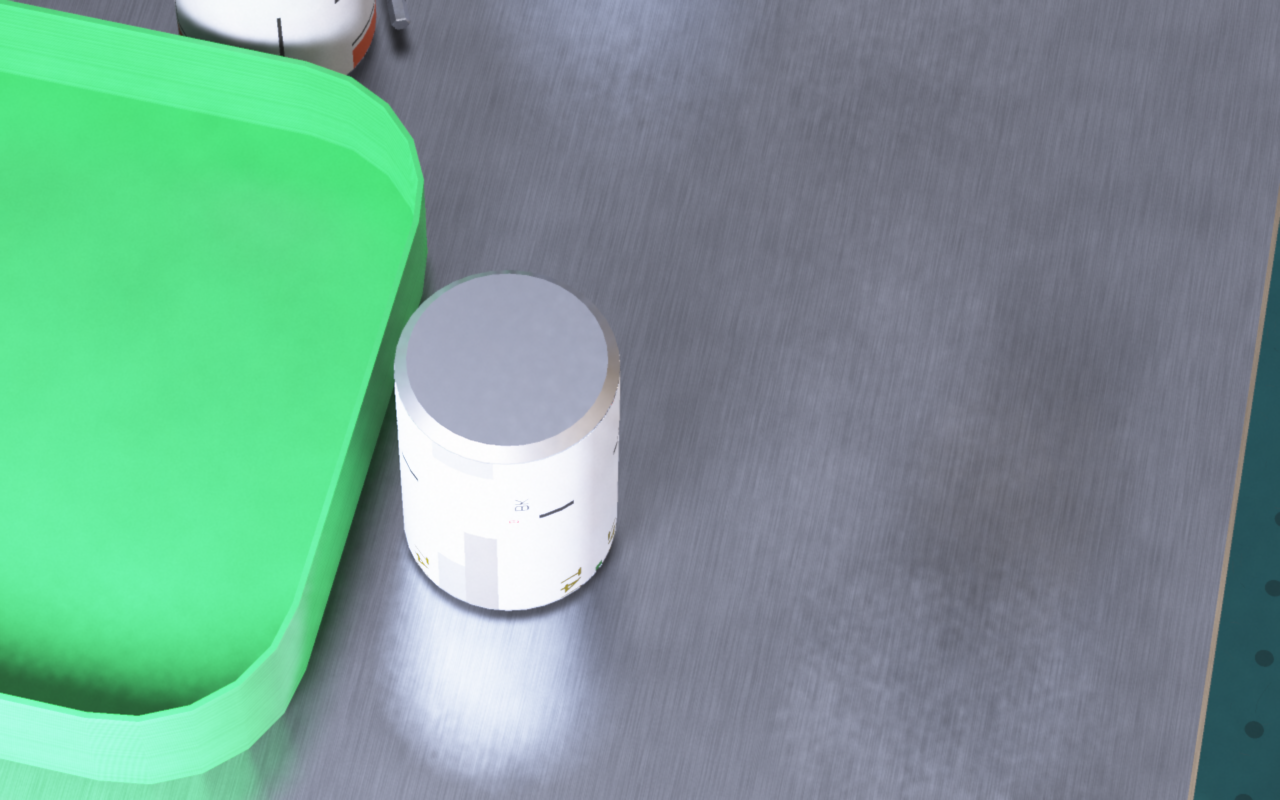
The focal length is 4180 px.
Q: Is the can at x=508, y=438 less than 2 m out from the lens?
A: yes
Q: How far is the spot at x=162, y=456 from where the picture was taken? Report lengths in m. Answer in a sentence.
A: The picture puts the spot at x=162, y=456 at a depth of 1.47 m.
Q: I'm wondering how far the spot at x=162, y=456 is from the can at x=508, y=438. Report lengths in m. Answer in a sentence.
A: The real-world distance between the can at x=508, y=438 and the spot at x=162, y=456 is approximately 0.17 m.
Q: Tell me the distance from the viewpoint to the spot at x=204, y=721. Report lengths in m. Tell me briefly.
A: The depth of the spot at x=204, y=721 is 1.38 m.
